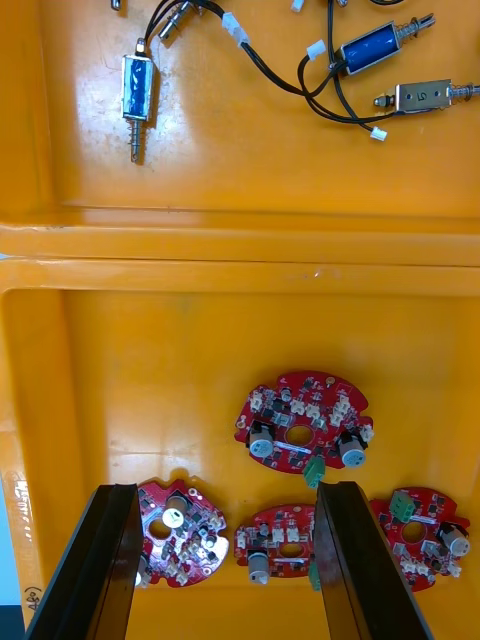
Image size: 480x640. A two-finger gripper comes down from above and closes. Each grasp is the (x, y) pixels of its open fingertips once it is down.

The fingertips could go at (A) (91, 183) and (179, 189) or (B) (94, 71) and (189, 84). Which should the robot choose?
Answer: B

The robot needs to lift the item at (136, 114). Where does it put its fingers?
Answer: [[106, 106], [171, 115]]

